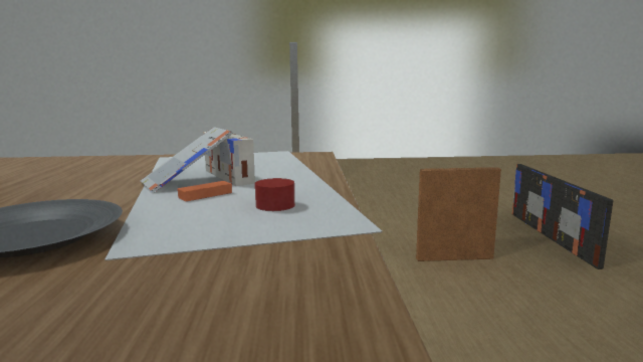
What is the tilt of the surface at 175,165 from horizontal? 31 deg
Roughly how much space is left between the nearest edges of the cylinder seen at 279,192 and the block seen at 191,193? 6.7 cm
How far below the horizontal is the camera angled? 13 deg
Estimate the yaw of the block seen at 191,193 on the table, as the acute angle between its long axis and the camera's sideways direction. 39 deg
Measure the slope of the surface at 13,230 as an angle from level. 1 deg
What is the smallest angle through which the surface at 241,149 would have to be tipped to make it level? 90 deg
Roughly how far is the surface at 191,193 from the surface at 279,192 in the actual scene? 13.1 cm
